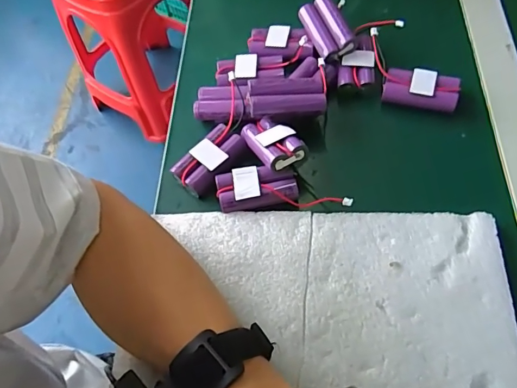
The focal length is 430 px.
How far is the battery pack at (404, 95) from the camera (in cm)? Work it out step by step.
Edges: (383, 82), (459, 96)
Real span ~ 7.2 cm
Apparent span = sqrt((459 - 383)**2 + (96 - 82)**2) = 77 px
Depth = focal length * real span / apparent span = 430 * 7.2 / 77 = 40.2 cm
